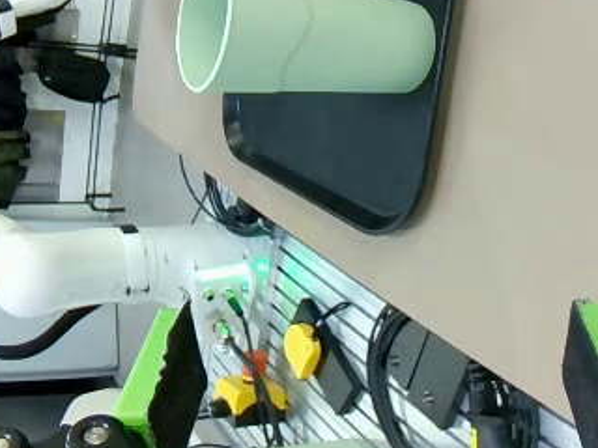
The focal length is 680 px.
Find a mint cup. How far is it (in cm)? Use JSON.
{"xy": [264, 27], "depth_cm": 37.7}
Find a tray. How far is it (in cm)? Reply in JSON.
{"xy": [352, 152], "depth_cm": 54.5}
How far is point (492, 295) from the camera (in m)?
0.413
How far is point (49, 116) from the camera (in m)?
3.985
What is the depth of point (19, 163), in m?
3.785
